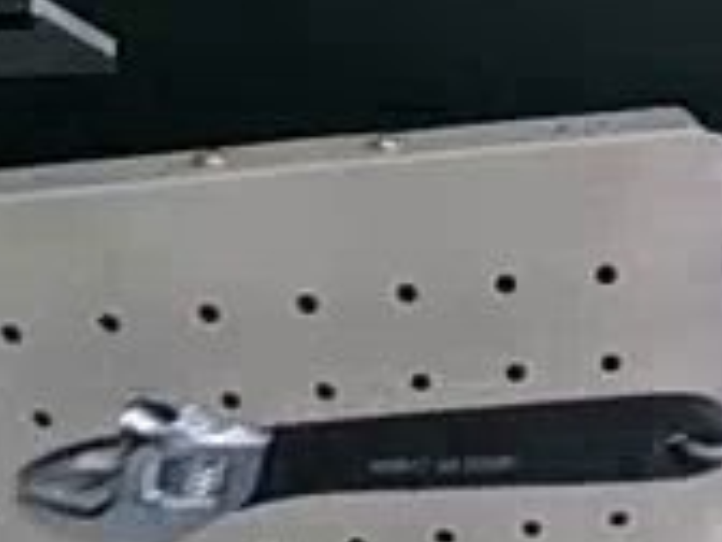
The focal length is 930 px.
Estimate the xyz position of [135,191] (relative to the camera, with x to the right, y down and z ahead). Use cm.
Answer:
(-6.5, -2.3, 29.6)

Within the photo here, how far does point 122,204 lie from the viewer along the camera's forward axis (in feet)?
0.976

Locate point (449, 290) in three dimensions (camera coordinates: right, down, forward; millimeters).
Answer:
(28, 6, 293)

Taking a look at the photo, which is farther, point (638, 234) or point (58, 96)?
point (58, 96)

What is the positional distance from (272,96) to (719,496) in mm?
207

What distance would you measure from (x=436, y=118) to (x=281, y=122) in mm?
52

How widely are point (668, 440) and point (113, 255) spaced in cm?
18.4

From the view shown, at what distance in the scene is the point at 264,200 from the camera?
0.292 meters

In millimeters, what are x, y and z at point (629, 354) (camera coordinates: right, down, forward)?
(86, 27, 289)

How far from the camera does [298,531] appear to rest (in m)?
0.338

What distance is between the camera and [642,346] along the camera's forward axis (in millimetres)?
287

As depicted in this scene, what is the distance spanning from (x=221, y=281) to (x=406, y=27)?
0.330 feet

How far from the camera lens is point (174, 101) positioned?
0.329 metres

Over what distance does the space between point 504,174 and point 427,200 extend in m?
0.025

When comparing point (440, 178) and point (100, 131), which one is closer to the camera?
point (440, 178)

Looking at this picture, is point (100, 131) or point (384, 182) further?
point (100, 131)

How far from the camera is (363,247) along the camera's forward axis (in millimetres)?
295

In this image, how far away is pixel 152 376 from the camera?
322 mm

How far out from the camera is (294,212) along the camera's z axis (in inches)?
11.53

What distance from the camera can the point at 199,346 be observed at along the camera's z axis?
31.2 cm

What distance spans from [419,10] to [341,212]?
0.237ft
